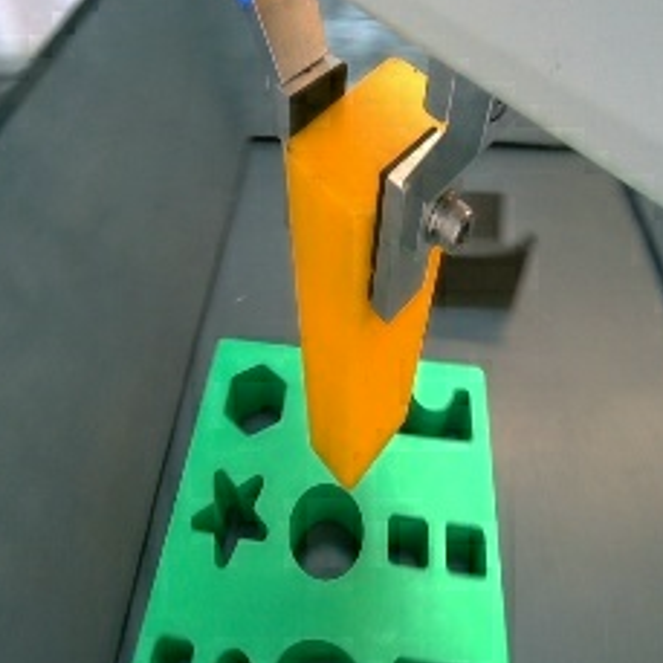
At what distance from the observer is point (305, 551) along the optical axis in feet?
1.163

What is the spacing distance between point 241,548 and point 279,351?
13.0 centimetres

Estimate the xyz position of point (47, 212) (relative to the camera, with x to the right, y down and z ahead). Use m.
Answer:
(-0.237, -0.075, 0.372)

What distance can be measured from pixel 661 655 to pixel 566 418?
0.482 feet

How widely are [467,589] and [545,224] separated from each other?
1.219 feet

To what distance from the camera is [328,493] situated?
0.339 m

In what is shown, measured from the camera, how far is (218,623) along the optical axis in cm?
28.5

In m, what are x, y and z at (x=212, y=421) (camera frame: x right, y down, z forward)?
(-0.095, 0.054, 0.359)

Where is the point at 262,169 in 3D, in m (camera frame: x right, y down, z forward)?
(-0.093, -0.163, 0.609)

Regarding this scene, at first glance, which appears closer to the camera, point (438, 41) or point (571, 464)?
point (438, 41)

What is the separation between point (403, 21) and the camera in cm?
8.1

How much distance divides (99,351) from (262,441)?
0.151 metres

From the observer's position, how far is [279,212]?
56.3 centimetres

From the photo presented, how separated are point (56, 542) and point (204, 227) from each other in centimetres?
28.9

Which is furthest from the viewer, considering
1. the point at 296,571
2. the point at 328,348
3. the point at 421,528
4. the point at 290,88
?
the point at 421,528

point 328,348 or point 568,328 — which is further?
point 568,328

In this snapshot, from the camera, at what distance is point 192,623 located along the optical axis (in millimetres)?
285

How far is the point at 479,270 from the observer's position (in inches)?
17.66

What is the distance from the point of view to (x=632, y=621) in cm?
32.9

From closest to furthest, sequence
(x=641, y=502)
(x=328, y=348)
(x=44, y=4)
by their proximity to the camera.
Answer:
(x=328, y=348) → (x=641, y=502) → (x=44, y=4)

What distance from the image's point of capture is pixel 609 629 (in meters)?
0.326

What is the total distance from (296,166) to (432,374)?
275mm

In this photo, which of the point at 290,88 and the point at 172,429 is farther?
the point at 172,429
